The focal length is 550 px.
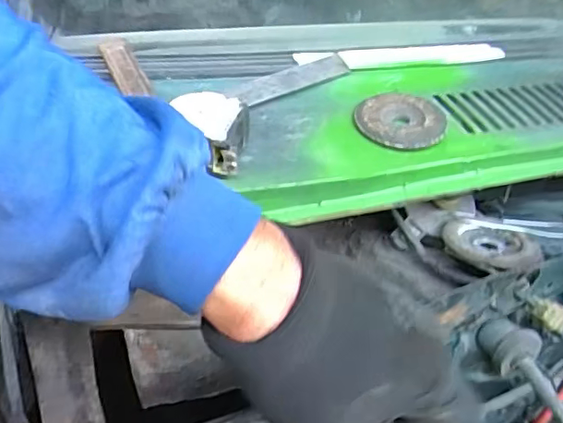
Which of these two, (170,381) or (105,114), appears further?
(170,381)

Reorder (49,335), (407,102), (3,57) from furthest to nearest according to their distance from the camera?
(407,102)
(49,335)
(3,57)

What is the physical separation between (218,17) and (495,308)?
1.213ft

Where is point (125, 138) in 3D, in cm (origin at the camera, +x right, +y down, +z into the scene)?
(-6.4, -3.0, 22.8)

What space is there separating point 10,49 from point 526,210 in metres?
0.521

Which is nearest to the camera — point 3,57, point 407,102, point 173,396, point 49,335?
point 3,57

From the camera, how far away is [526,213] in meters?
0.578

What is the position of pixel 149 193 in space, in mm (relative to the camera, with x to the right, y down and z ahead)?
(-49, -7, 207)

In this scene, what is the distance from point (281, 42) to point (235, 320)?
0.372 meters

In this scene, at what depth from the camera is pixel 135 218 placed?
20.7 cm

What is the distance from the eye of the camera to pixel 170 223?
8.61 inches

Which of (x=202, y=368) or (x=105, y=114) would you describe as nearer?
(x=105, y=114)

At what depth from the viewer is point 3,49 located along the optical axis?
216 mm

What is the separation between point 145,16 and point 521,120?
14.89 inches

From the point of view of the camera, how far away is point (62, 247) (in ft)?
0.749

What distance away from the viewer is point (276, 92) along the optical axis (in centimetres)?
51.5

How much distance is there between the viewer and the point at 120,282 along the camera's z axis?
21.6 centimetres

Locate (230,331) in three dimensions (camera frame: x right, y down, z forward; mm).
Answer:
(-22, 51, 234)

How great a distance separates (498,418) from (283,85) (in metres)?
0.426

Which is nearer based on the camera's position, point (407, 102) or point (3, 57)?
point (3, 57)

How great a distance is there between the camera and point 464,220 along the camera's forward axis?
0.543 metres

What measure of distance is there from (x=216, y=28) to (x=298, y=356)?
1.320 ft

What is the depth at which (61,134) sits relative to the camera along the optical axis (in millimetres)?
219
